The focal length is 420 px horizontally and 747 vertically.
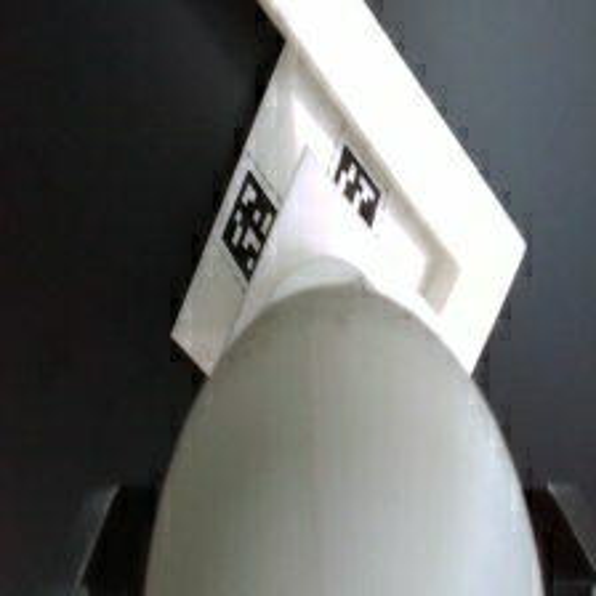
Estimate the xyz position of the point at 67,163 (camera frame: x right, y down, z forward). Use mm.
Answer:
(-100, -31, 179)

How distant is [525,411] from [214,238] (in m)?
0.166

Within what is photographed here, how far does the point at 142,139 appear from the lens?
7.14 inches

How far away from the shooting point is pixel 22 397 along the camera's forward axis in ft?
0.626

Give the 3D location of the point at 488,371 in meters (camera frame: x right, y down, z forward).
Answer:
(0.095, 0.022, 0.214)

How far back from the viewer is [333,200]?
0.129 metres

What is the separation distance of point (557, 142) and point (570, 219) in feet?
0.077

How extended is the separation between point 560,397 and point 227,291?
0.175 meters

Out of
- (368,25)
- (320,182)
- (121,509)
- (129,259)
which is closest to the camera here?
(121,509)

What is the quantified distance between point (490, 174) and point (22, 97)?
0.680 feet

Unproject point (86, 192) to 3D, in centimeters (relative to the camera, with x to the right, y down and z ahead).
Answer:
(-9.3, -2.4, 18.2)

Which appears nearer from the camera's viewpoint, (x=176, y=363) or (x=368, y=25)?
(x=368, y=25)

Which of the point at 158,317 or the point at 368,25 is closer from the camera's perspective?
the point at 368,25

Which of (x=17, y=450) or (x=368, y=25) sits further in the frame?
(x=17, y=450)

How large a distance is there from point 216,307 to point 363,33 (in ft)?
0.283

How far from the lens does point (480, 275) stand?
0.174 meters

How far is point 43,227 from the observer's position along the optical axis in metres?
0.182

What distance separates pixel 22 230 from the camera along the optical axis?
0.594 feet

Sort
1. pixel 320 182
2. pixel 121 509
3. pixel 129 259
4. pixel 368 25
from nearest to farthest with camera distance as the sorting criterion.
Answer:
pixel 121 509, pixel 320 182, pixel 368 25, pixel 129 259

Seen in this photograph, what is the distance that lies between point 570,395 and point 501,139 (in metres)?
0.088

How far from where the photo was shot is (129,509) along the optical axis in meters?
0.092

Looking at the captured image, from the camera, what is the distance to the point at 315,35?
15.4cm

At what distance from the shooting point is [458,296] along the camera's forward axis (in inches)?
6.87
